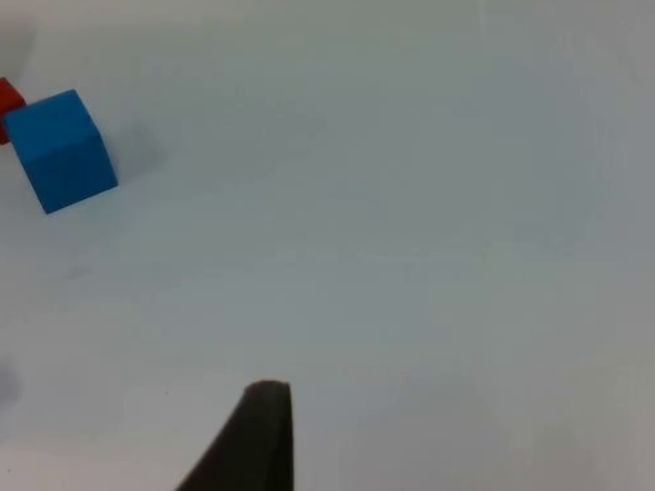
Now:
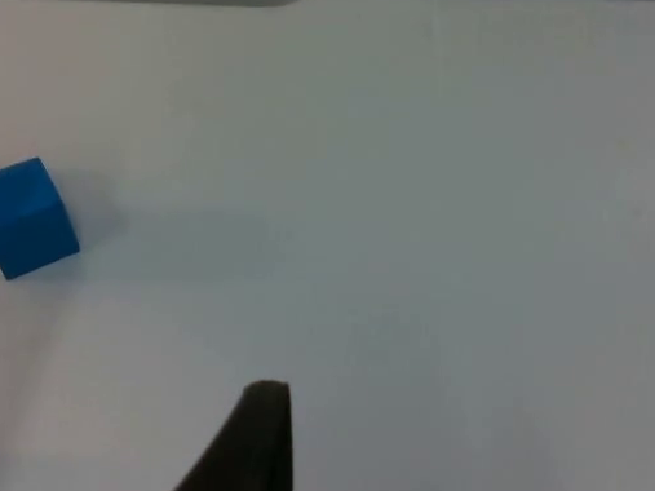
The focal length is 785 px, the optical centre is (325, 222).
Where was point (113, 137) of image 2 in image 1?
[148, 74]
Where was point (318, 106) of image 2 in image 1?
[356, 40]
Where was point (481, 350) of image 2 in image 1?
[527, 280]
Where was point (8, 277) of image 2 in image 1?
[47, 210]
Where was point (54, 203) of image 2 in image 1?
[91, 134]
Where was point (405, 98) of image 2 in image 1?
[446, 30]
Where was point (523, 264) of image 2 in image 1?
[572, 194]
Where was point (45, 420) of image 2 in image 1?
[87, 348]
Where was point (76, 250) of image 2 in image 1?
[115, 184]
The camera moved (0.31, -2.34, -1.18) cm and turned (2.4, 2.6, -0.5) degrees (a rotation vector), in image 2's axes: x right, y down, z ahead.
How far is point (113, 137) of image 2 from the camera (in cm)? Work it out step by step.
In image 1: (148, 74)
Lens distortion: small
With the camera's turn undone = (148, 74) rotated by (-2.4, -2.6, 0.5) degrees = (113, 105)
Parallax in y = 105 − 137 = -32 px
Pixels from centre = 105 − 222 = -117 px
Depth = (focal length × move down − pixels from centre × move ahead) ÷ parallax = (785 × (-2.34) − (-117) × (-1.18)) ÷ (-32) = (-1836.9 − 138.06) ÷ (-32) = -1974.96 ÷ (-32) = 61.7 cm
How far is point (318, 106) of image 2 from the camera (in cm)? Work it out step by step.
In image 1: (356, 40)
Lens distortion: small
With the camera's turn undone = (356, 40) rotated by (-2.4, -2.6, 0.5) degrees = (322, 75)
Parallax in y = 75 − 106 = -31 px
Pixels from centre = 75 − 222 = -147 px
Depth = (focal length × move down − pixels from centre × move ahead) ÷ parallax = (785 × (-2.34) − (-147) × (-1.18)) ÷ (-31) = (-1836.9 − 173.46) ÷ (-31) = -2010.36 ÷ (-31) = 64.9 cm
